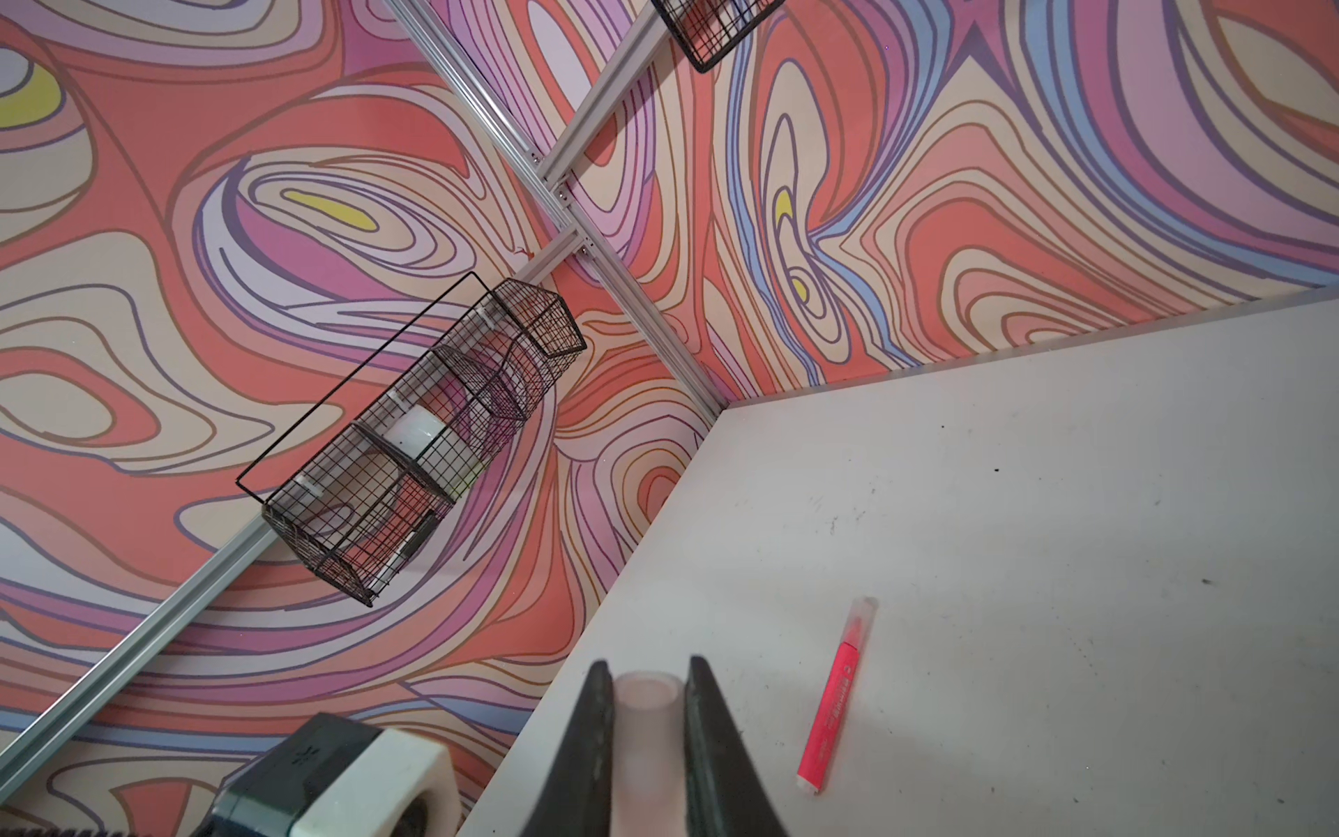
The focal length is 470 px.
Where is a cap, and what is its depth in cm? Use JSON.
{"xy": [648, 725], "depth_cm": 7.5}
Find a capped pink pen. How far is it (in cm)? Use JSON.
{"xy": [837, 702], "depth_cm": 34.9}
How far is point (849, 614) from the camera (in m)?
0.397
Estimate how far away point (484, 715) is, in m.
0.624
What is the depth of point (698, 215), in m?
0.640
